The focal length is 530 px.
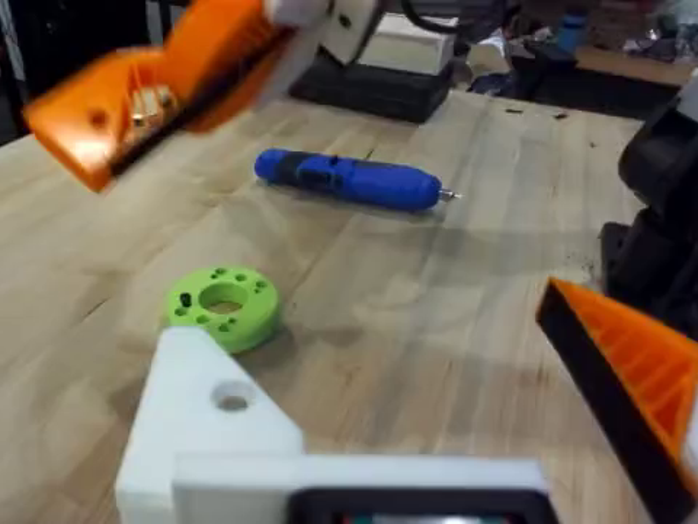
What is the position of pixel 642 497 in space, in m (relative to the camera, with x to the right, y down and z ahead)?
(0.090, 0.073, 0.173)

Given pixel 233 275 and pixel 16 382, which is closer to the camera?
pixel 16 382

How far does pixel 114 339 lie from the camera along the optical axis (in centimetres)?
38.3

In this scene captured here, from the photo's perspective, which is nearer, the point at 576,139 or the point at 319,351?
the point at 319,351

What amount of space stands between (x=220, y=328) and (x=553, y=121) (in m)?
0.67

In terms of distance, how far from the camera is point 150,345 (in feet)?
1.25

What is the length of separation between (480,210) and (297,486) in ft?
1.75

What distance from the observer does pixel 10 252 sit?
0.46 metres

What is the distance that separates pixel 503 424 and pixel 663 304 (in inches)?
6.94

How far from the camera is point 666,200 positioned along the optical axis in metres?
0.39

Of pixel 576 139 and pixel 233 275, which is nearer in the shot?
pixel 233 275

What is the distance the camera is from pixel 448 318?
0.44 metres

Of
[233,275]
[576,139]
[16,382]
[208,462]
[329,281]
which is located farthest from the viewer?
[576,139]

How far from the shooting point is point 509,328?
1.442ft

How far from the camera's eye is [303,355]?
1.282 ft

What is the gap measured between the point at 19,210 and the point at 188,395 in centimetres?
49.5

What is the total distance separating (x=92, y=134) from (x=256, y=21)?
0.08 m

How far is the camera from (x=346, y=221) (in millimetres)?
553

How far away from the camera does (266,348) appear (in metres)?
0.39

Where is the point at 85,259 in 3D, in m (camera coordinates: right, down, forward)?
(-0.239, -0.002, 0.459)

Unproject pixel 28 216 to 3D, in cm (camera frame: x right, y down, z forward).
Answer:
(-32.4, -4.6, 50.8)

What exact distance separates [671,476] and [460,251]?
39.4 cm

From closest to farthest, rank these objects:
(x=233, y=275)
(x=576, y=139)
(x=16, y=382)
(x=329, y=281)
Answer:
(x=16, y=382)
(x=233, y=275)
(x=329, y=281)
(x=576, y=139)
